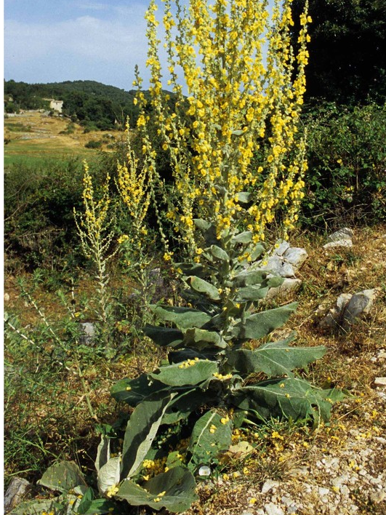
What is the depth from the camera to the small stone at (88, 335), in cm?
471.1
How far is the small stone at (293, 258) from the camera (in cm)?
547.7
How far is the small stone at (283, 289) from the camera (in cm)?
493.4
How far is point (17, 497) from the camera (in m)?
2.451
